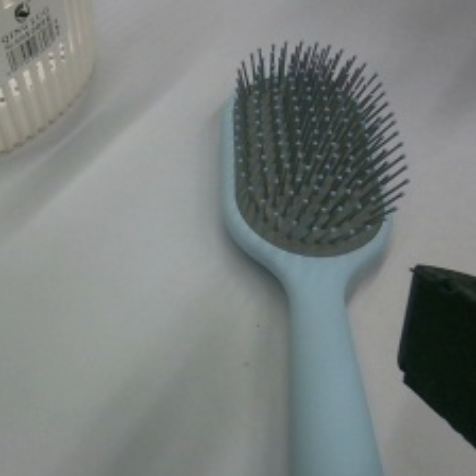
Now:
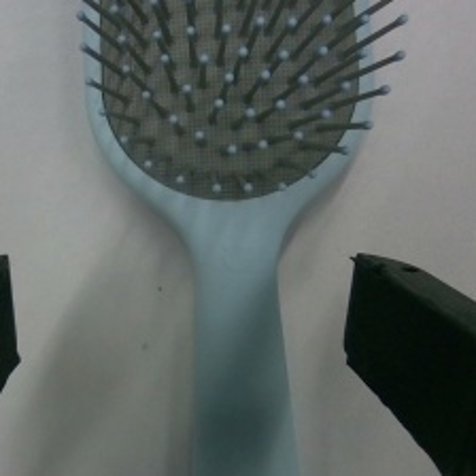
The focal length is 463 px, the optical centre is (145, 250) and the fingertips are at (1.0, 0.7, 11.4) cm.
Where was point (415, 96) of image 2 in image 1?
[418, 217]
